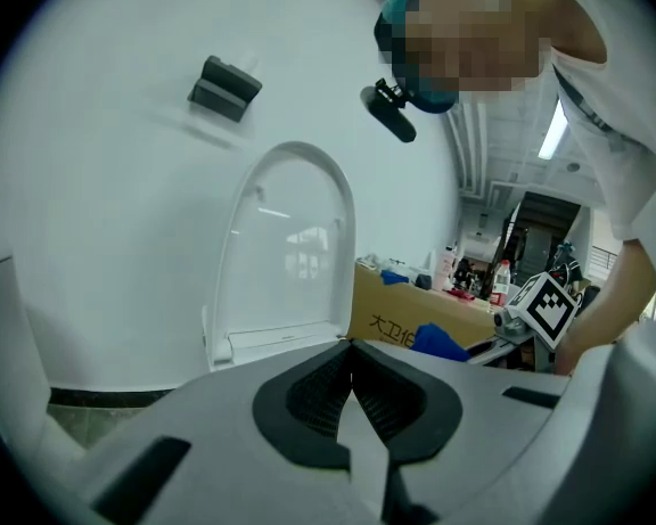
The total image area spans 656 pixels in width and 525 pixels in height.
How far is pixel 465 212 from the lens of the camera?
11.382ft

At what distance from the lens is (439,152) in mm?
1487

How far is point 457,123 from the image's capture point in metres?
1.39

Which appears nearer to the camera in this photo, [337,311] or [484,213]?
[337,311]

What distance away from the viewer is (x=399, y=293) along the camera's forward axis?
0.72 m

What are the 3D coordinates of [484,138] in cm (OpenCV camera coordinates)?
(186.5, -150.7, 129.2)

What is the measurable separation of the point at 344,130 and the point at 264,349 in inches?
33.51

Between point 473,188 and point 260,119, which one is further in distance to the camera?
point 473,188

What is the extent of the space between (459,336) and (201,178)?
995 millimetres

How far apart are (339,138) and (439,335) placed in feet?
2.56

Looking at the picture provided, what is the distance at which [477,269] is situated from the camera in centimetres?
389.9

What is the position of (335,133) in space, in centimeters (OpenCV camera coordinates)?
(2.2, -54.0, 61.6)

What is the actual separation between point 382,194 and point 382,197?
0.02 metres

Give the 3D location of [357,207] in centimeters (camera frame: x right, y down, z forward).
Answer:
(14.6, -27.9, 83.9)

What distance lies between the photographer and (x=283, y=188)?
388mm

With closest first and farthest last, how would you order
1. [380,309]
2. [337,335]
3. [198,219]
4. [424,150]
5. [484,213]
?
[198,219] < [337,335] < [380,309] < [424,150] < [484,213]

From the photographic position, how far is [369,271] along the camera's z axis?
857mm

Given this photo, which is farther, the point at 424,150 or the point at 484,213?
the point at 484,213

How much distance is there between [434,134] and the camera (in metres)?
1.31

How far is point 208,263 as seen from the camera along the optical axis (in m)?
0.45

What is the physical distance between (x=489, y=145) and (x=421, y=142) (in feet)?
5.76

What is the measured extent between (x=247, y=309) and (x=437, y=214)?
231.2 cm

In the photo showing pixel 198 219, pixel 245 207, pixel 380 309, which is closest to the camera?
pixel 245 207
